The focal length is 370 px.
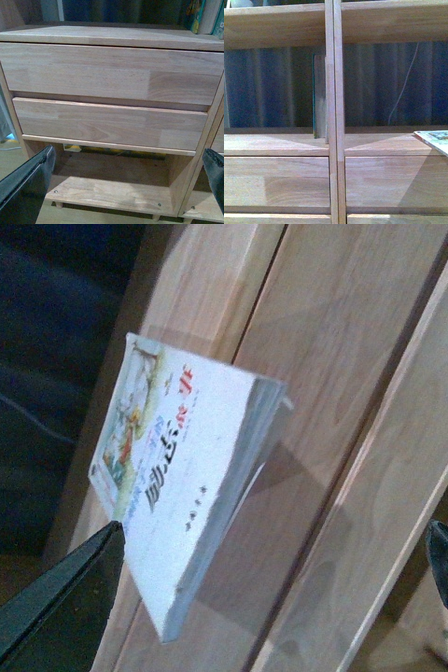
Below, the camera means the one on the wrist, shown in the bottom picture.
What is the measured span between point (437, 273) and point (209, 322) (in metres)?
0.20

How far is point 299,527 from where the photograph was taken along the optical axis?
1.097 feet

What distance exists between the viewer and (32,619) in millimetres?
66

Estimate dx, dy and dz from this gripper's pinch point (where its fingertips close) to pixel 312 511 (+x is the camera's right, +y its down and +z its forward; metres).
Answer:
(0.067, 0.034, 0.235)

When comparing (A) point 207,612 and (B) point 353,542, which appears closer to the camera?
(A) point 207,612

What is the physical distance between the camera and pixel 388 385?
0.32 meters

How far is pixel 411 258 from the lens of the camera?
279 mm

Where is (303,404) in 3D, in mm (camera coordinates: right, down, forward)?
(61, -33, 282)

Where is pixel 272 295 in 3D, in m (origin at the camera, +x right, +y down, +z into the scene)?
(0.032, -0.099, 0.239)

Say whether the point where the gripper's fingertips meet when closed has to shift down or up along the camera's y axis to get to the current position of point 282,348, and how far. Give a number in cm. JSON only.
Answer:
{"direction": "up", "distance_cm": 9.3}

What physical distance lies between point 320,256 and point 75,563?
0.24 meters

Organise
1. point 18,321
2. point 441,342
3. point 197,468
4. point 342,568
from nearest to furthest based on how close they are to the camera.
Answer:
1. point 197,468
2. point 441,342
3. point 342,568
4. point 18,321

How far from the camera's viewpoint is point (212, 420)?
0.18 m

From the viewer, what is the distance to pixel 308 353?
0.27 meters

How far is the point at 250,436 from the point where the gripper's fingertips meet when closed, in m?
0.07

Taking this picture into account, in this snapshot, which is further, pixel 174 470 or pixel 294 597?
pixel 294 597

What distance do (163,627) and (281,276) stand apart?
0.22m

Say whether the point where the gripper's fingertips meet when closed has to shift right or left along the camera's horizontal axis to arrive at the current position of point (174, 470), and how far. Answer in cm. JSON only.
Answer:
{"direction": "left", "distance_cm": 4.0}

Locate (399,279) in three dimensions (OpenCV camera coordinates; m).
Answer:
(0.136, -0.131, 0.281)

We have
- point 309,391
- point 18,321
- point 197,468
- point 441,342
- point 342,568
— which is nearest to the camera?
point 197,468

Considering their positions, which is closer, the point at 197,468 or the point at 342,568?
the point at 197,468

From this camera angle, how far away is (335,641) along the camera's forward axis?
444 millimetres

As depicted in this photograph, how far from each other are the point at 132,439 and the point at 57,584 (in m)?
0.20

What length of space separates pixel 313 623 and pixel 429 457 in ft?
0.73

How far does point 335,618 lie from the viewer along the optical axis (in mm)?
424

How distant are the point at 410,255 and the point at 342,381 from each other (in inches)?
4.22

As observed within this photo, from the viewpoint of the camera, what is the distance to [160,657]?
315 mm
